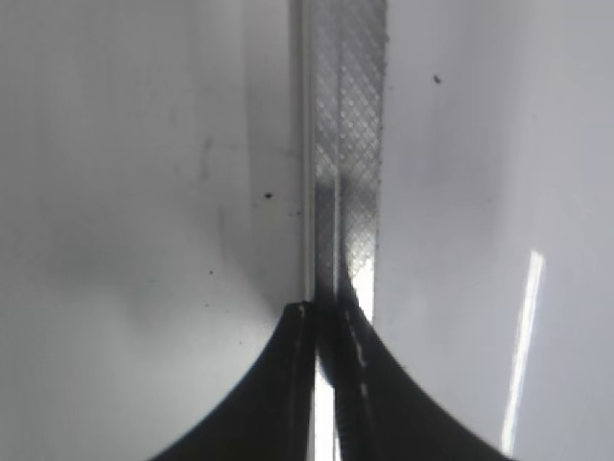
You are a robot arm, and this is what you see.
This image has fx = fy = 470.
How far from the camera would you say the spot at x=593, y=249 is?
13 cm
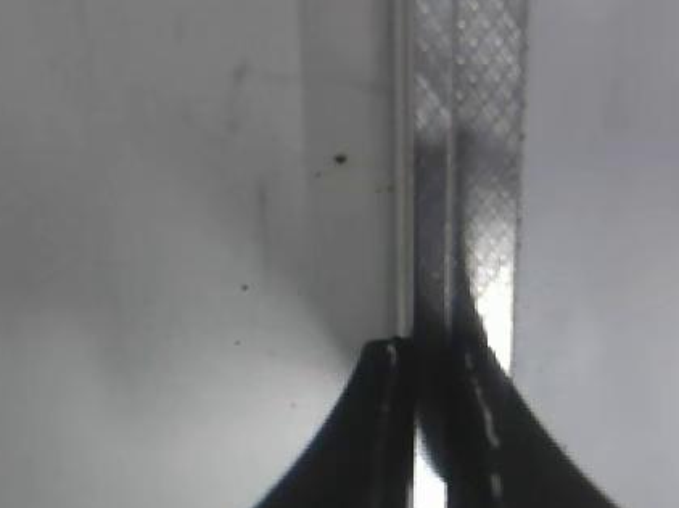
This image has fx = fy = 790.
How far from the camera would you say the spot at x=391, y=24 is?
10 cm
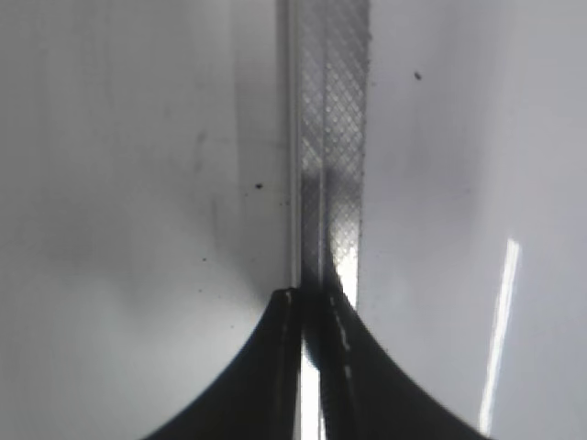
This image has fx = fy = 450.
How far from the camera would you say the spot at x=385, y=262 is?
11 cm
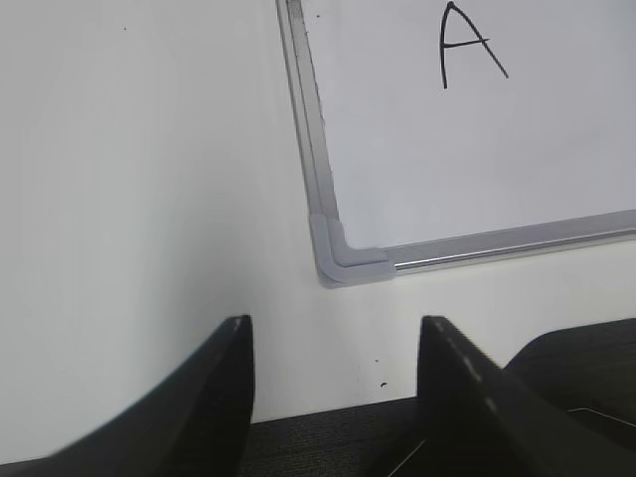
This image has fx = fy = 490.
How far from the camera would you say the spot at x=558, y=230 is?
32 cm
